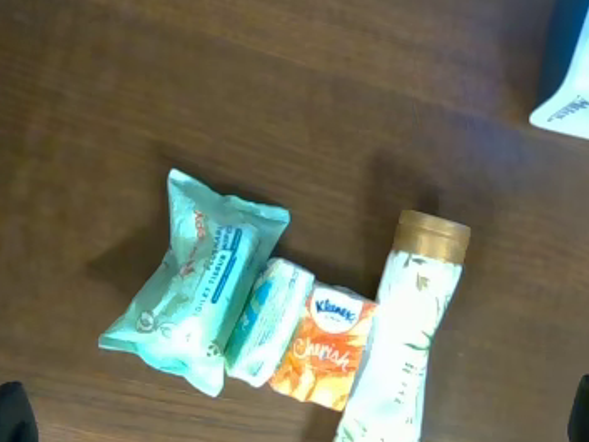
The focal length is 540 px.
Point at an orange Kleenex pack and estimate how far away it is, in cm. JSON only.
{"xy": [314, 376], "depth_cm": 34.6}
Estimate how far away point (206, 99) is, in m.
0.376
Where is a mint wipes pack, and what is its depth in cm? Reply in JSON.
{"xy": [174, 327], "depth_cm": 31.9}
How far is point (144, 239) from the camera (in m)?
0.364
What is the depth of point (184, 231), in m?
0.336
